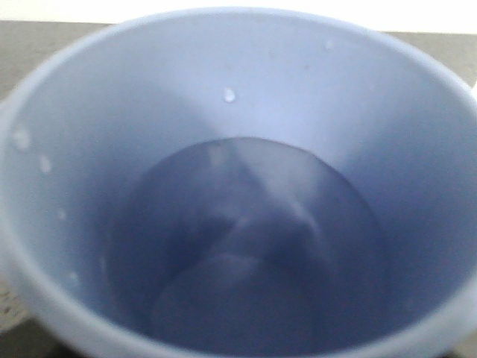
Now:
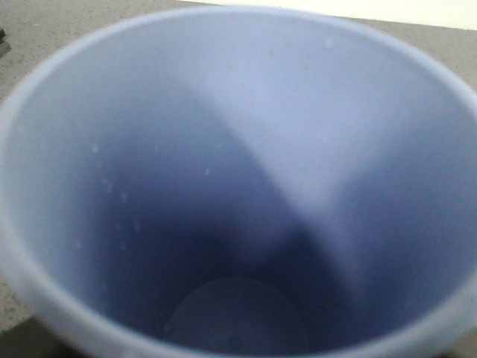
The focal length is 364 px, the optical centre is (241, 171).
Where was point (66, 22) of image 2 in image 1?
[32, 48]
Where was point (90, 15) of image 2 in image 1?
[56, 39]
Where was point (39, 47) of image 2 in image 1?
[8, 78]
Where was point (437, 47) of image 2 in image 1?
hidden
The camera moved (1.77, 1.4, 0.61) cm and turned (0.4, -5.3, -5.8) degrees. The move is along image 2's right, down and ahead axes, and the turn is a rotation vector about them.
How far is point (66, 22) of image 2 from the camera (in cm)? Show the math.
Match in image 1: (32, 48)
Lens distortion: small
Corrected for the turn = (32, 48) rotated by (-0.4, 5.3, 5.8) degrees = (87, 38)
Shift in x = 87 - 66 = 21 px
Pixels from centre = 87 - 241 = -154 px
Depth = (focal length · move right - pixels from centre · move ahead) / shift = (364 · 1.77 - (-154) · 0.61) / 21 = (644.28 - (-93.94)) / 21 = 738.22 / 21 = 35.2 cm
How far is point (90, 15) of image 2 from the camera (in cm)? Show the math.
Match in image 1: (56, 39)
Lens distortion: small
Corrected for the turn = (56, 39) rotated by (-0.4, 5.3, 5.8) degrees = (110, 31)
Shift in x = 110 - 90 = 20 px
Pixels from centre = 110 - 241 = -131 px
Depth = (focal length · move right - pixels from centre · move ahead) / shift = (364 · 1.77 - (-131) · 0.61) / 20 = (644.28 - (-79.91)) / 20 = 724.19 / 20 = 36.2 cm
